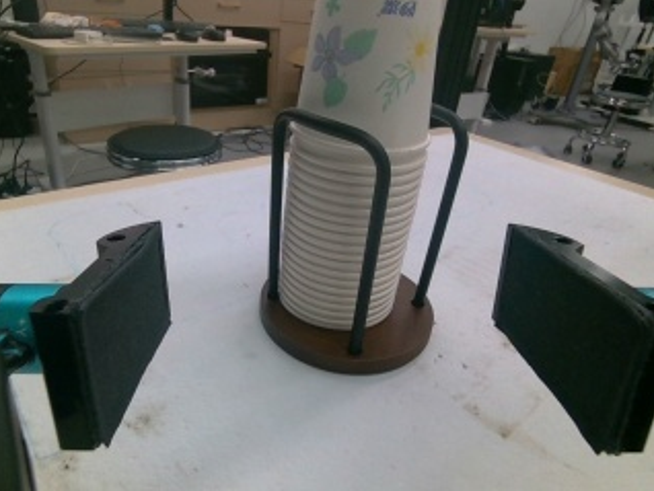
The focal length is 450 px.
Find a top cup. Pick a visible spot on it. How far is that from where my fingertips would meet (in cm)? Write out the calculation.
Where the fingertips would meet: at (330, 273), depth: about 11.4 cm
Top cup: at (373, 50), depth: about 18.6 cm
Forward = object depth - fingertip depth = 18.6 - 11.4 = 7.2 cm
Right of the fingertips: about 2.4 cm
Down from the fingertips: about -8.9 cm
Total distance = sqrt(forward^2 + right^2 + down^2) = sqrt(7.2^2 + 2.4^2 + (-8.9)^2) = 11.7 cm
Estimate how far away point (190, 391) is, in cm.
22.4
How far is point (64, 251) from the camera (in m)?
0.33
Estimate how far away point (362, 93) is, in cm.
19.4
